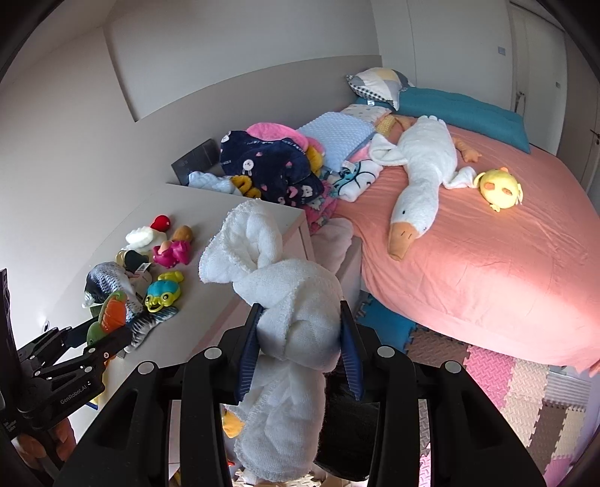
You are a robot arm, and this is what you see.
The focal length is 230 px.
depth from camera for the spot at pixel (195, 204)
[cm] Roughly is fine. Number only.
44
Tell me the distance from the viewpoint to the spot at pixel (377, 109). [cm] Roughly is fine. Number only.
122
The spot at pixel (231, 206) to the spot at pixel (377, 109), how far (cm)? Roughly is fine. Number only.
131
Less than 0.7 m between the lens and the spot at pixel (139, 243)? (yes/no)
Yes.
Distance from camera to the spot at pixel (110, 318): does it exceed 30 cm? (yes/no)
No.
